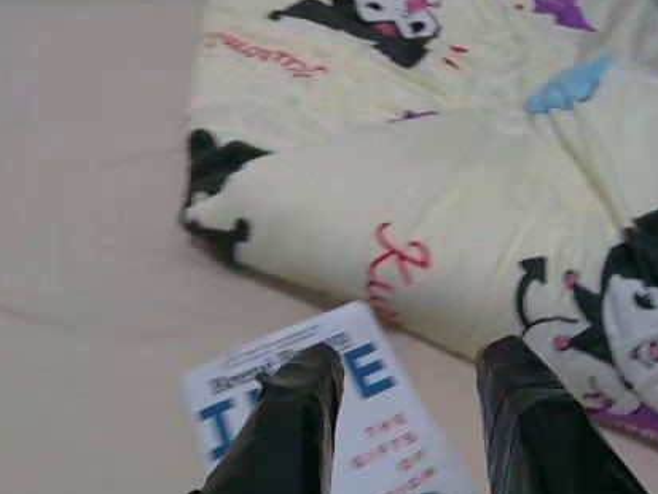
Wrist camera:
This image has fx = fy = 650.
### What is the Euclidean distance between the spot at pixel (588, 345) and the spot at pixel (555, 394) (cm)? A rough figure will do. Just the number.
35

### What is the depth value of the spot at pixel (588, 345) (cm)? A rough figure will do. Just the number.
40

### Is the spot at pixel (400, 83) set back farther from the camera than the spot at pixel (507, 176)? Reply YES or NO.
YES.

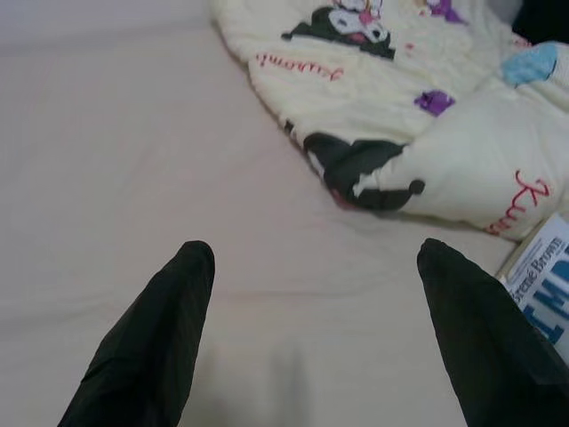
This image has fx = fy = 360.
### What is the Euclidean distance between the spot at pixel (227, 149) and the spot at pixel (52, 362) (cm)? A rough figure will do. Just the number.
31

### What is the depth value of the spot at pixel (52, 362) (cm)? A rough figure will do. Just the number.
33

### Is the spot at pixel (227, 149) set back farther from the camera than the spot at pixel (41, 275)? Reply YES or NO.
YES.

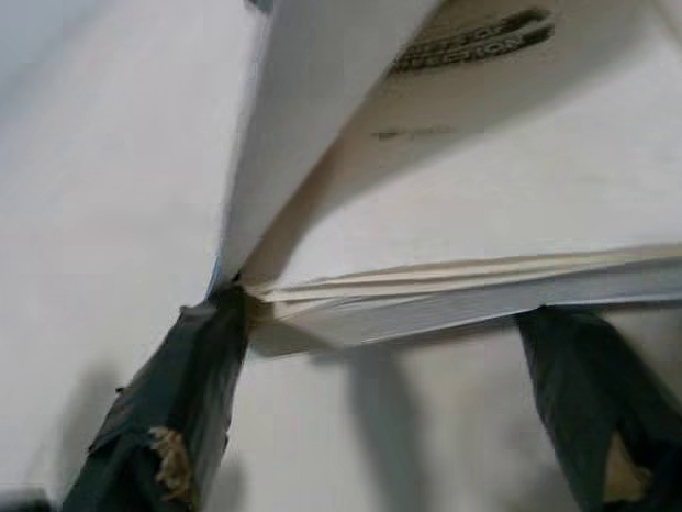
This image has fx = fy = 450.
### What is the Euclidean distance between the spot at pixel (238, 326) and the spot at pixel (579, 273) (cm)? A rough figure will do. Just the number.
7

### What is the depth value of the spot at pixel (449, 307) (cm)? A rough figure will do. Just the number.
10

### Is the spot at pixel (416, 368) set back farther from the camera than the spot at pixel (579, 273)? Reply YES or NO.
YES.

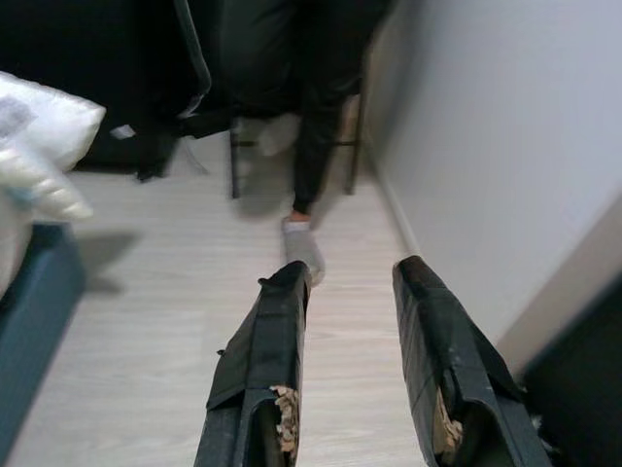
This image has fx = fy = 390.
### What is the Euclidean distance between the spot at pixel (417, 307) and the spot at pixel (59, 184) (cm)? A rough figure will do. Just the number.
77

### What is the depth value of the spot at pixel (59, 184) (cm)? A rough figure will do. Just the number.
69

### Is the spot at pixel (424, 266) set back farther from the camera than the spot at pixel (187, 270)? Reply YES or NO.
NO.

